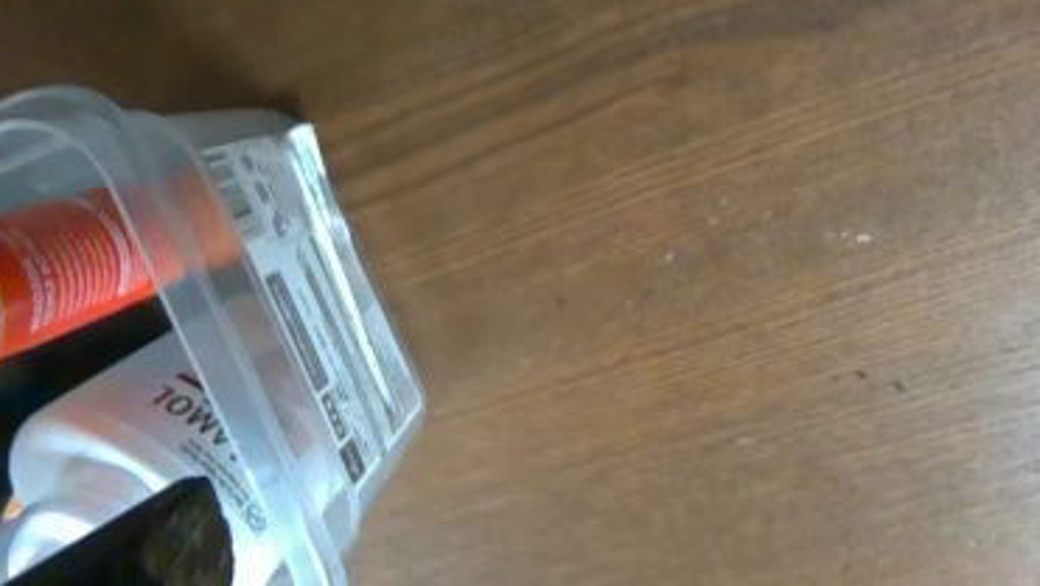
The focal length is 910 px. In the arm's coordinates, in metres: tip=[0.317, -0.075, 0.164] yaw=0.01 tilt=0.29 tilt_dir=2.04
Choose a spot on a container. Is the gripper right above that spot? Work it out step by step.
Container: pixel (281, 323)
Spot straight below the gripper: (689, 218)
Error right in the picture ~ -0.090 m
Error up in the picture ~ -0.014 m
Picture right, in the arm's axes = (cos(yaw), sin(yaw)) = (cos(0.01), sin(0.01)) = (1.000, 0.010)
Picture up, in the arm's axes = (-sin(yaw), cos(yaw)) = (-0.010, 1.000)
Move = error right * picture right + error up * picture up = -0.090 * (1.000, 0.010) + (-0.014) * (-0.010, 1.000) = (-0.090, -0.015) m
Goal = tip + move = (0.317, -0.075) + (-0.090, -0.015) = (0.227, -0.090) m
Length of the move = sqrt((-0.090)**2 + (-0.015)**2) = 0.091 m
Lined up (within 0.02 m)? 0.091 >= 0.02, so no
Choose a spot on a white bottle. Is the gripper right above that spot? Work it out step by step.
White bottle: pixel (130, 435)
Spot straight below the gripper: (689, 218)
Error right in the picture ~ -0.114 m
Error up in the picture ~ -0.033 m
Picture right, in the arm's axes = (cos(yaw), sin(yaw)) = (cos(0.01), sin(0.01)) = (1.000, 0.010)
Picture up, in the arm's axes = (-sin(yaw), cos(yaw)) = (-0.010, 1.000)
Move = error right * picture right + error up * picture up = -0.114 * (1.000, 0.010) + (-0.033) * (-0.010, 1.000) = (-0.114, -0.034) m
Goal = tip + move = (0.317, -0.075) + (-0.114, -0.034) = (0.203, -0.109) m
Length of the move = sqrt((-0.114)**2 + (-0.034)**2) = 0.119 m
Lined up (within 0.02 m)? 0.119 >= 0.02, so no
